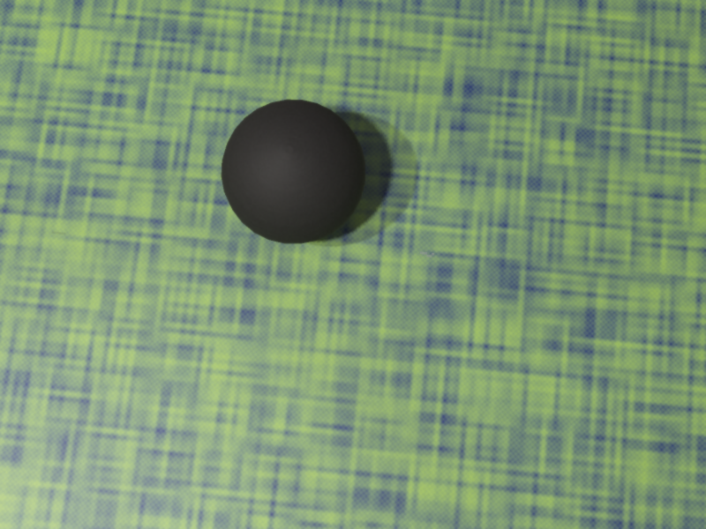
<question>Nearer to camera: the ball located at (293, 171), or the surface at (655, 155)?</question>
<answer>Between the ball located at (293, 171) and the surface at (655, 155), the one more in the foreground is the ball located at (293, 171).</answer>
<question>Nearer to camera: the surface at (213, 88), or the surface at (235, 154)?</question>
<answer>Between the surface at (213, 88) and the surface at (235, 154), the one more in the foreground is the surface at (235, 154).</answer>
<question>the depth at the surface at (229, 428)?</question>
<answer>The photo places the surface at (229, 428) at a depth of 255mm.</answer>
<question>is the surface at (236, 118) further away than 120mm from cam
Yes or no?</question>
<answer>yes</answer>
